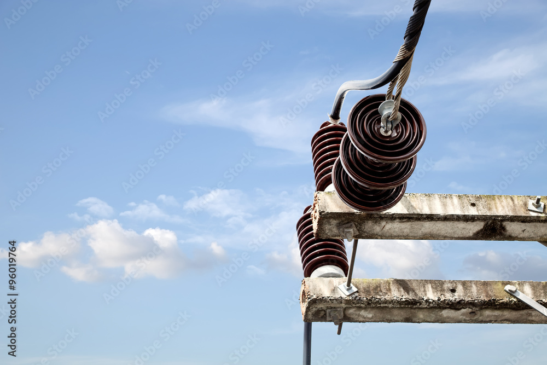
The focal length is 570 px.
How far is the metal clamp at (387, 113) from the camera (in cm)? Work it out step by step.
Endpoints: (386, 100), (389, 135)
Actual size ≈ 34.7 cm
Size in the image = √((389 − 386)² + (135 − 100)²) = 35 px
Depth = focal length × actual size / size in the image = 570 × 34.7 / 35 = 565.1 cm
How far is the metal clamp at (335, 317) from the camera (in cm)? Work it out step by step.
Endpoints: (326, 316), (343, 316)
Actual size ≈ 19.8 cm
Size in the image = 343 − 326 = 17 px
Depth = focal length × actual size / size in the image = 570 × 19.8 / 17 = 663.9 cm
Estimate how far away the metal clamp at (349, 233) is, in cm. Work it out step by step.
Endpoints: (345, 224), (351, 241)
Actual size ≈ 20.3 cm
Size in the image = √((351 − 345)² + (241 − 224)²) = 18 px
Depth = focal length × actual size / size in the image = 570 × 20.3 / 18 = 642.8 cm
